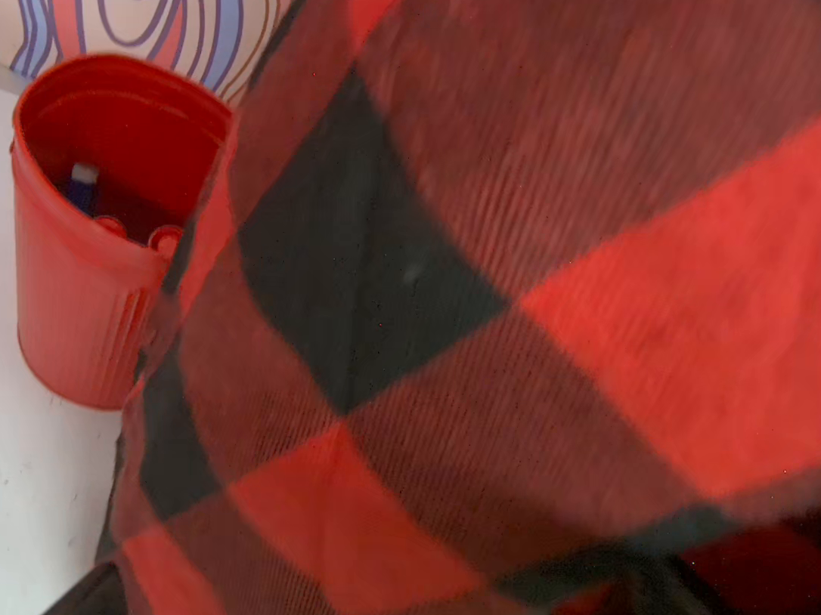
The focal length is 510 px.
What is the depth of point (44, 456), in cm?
27.7
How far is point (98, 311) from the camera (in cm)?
22.6
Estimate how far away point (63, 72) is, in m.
0.22
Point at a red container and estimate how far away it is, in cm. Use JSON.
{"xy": [108, 112], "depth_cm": 25.3}
